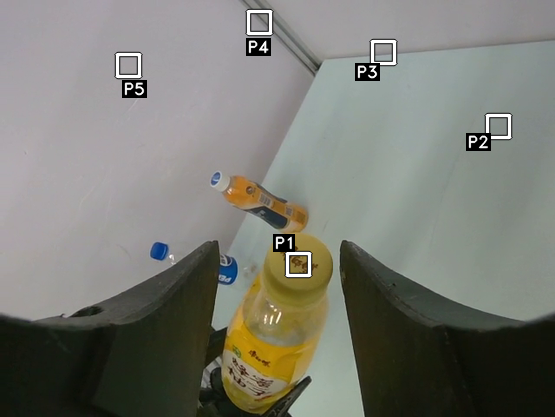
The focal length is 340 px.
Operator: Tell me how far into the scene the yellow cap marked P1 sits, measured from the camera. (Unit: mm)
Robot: 153 millimeters.
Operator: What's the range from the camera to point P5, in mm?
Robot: 647 millimeters.
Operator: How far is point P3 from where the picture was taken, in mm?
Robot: 723 millimeters.
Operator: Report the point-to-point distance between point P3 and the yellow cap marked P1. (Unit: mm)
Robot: 708 millimeters.
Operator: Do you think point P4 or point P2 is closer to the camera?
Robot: Point P2.
